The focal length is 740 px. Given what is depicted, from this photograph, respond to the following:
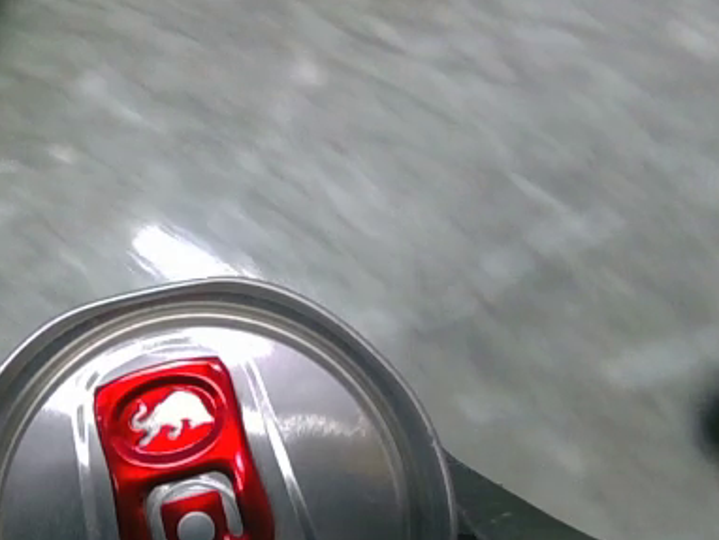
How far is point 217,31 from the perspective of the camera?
0.230m

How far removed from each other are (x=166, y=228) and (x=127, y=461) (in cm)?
15.4

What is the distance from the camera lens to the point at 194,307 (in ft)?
0.254

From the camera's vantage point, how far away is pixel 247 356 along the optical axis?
77 mm

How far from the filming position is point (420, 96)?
232 millimetres

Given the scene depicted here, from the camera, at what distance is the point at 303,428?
7.6cm

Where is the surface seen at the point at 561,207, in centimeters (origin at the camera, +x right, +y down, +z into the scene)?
(5.9, -1.8, 23.0)

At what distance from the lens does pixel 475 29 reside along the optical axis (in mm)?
238

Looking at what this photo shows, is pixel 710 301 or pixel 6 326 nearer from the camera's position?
pixel 6 326

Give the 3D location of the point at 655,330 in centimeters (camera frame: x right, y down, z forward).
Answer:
(8.6, 1.8, 22.6)

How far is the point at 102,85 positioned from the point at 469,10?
115 mm

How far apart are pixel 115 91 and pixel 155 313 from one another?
0.167 m

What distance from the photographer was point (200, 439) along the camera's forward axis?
0.236 ft

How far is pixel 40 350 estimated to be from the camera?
0.072 metres

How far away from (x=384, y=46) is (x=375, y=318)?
0.084 m

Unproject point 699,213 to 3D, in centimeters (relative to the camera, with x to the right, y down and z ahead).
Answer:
(10.0, -1.6, 23.5)

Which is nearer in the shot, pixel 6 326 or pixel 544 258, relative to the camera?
pixel 6 326

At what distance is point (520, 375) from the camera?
22.0 centimetres

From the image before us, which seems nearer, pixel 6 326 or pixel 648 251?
pixel 6 326

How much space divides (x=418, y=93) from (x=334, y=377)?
16.8 cm

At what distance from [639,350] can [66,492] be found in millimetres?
190
